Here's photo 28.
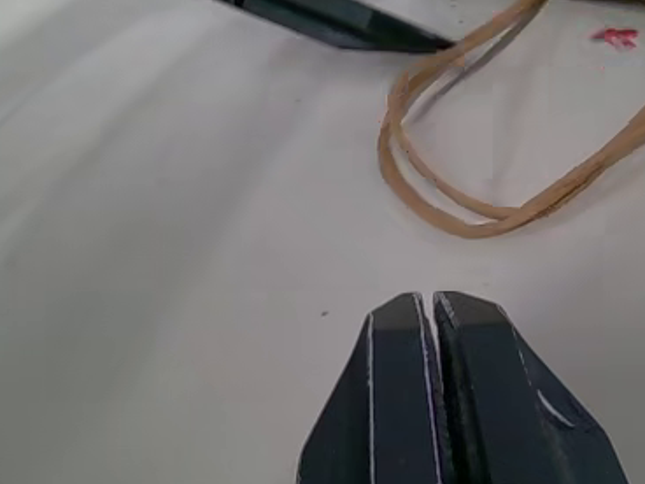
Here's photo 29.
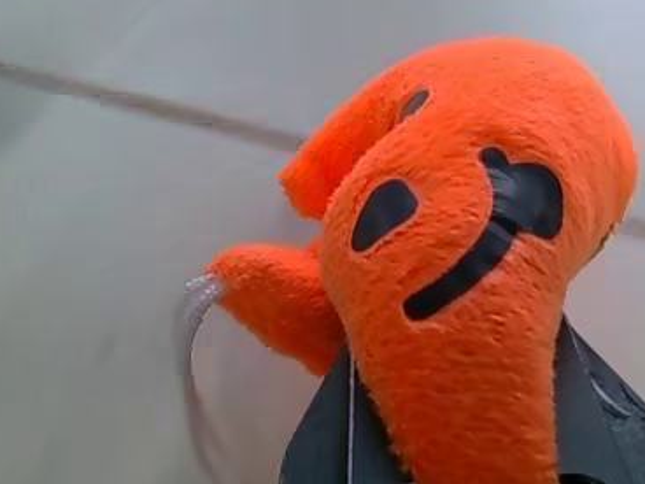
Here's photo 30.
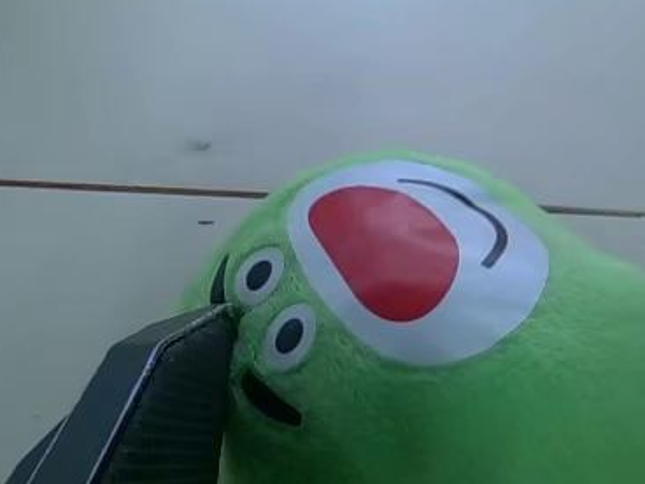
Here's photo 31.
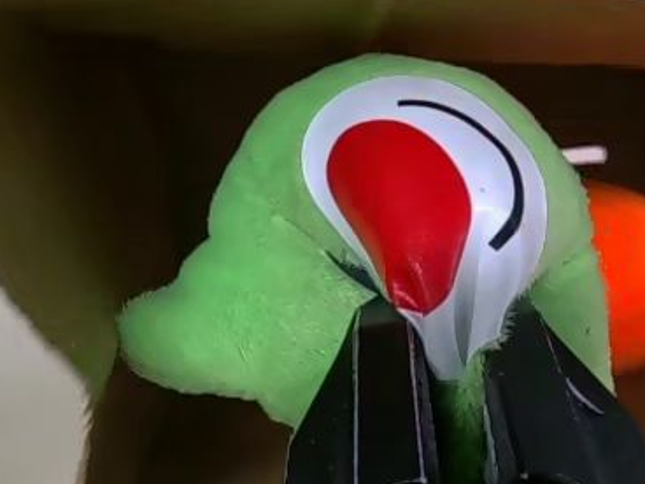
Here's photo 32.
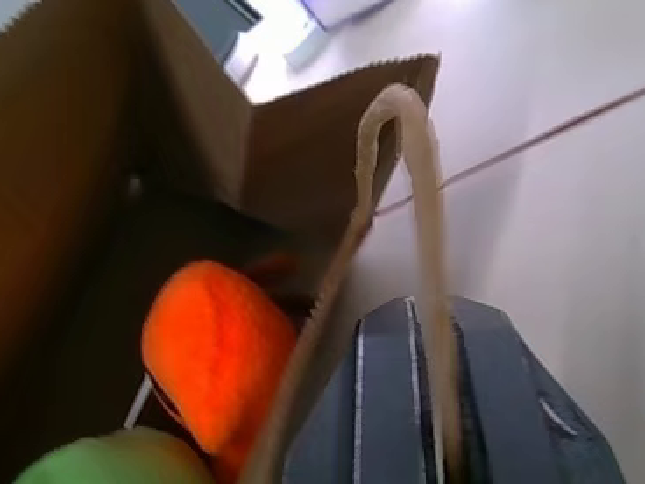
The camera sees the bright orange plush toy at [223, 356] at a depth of 8.6 inches.
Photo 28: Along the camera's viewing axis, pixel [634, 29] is 7.8 inches out.
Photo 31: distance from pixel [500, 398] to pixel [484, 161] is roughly 1.3 inches
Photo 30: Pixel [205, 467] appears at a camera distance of 3.5 inches.
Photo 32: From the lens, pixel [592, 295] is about 7.6 inches away.
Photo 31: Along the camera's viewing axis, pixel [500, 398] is 2.6 inches out.
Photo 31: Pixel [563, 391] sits 2.6 inches from the camera.
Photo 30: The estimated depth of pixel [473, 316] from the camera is 3.4 inches.
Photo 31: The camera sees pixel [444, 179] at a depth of 3.3 inches.
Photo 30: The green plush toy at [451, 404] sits 3.3 inches from the camera.
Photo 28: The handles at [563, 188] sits 6.6 inches from the camera.
